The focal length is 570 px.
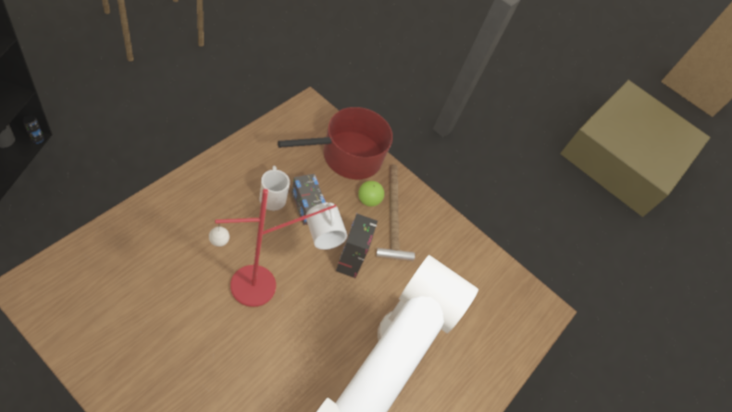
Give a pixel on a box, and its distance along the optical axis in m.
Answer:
(306,194), 1.618 m

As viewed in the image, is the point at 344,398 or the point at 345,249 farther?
the point at 345,249

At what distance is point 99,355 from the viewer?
132.8 centimetres

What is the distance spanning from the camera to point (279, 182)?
1662mm

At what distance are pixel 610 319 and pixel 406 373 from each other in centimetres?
202.3

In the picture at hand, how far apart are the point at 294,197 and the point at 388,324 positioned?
0.466 meters

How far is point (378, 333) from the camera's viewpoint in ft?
4.941

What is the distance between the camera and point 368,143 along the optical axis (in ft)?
6.137

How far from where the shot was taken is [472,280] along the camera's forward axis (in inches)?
65.87

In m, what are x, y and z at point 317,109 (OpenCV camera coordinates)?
(-0.161, -0.322, 1.908)

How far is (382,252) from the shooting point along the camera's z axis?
162.8cm

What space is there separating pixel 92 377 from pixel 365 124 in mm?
1065

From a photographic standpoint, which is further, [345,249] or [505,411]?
[505,411]

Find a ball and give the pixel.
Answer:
(218, 236)

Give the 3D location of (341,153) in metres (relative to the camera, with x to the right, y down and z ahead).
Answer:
(-0.072, -0.156, 1.693)

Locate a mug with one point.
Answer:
(275, 184)

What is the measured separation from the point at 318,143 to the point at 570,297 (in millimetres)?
1637

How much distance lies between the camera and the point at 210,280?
4.897ft

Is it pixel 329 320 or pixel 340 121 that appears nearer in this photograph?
pixel 329 320

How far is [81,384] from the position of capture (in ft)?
4.218
